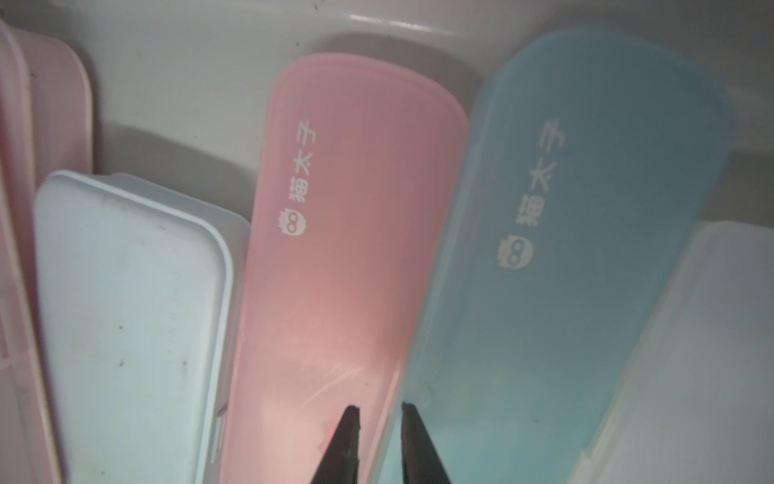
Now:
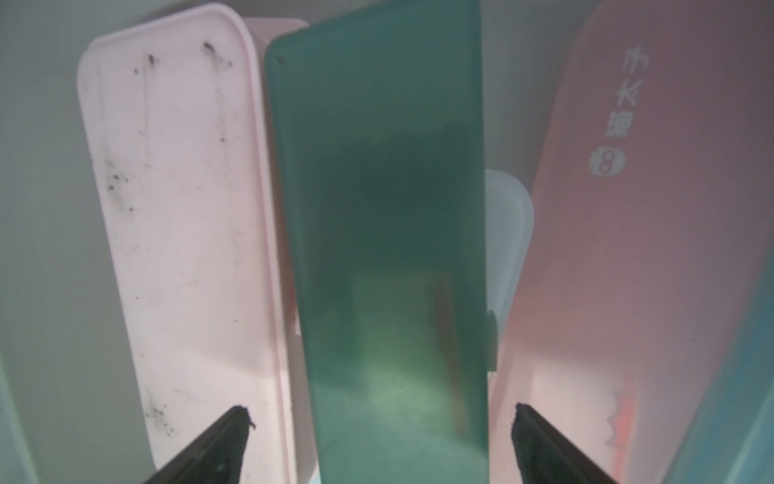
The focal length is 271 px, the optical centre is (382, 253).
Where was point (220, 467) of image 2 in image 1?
on the gripper
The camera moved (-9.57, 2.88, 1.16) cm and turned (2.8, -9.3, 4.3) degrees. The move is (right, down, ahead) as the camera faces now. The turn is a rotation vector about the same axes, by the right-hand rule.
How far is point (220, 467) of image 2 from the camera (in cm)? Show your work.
Match in image 1: it moves with the camera, so can't triangulate
Depth by eye: about 7.7 cm
